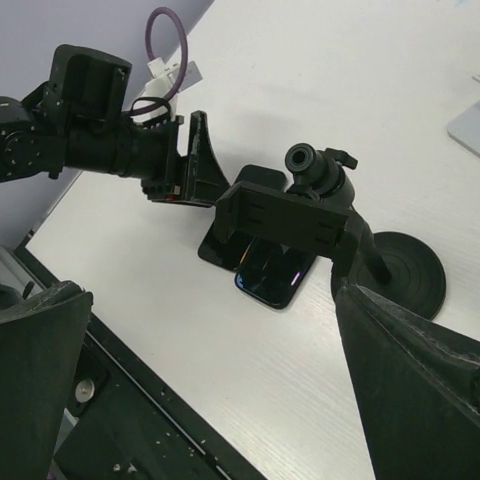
Prompt: Suppose a half-photo thumbnail must exclude the part of the black round-based stand at (x=414, y=289). Which half, left or right, should it show?
Response: left

Prompt: Which way should the camera pan to push the black round-based stand at (x=414, y=289) out of the frame as quickly as possible: right or left?
Response: left

Prompt: From the camera's view, which way would the phone at (x=273, y=269) have to be slid to move it toward the gripper, right or left?
Response: left

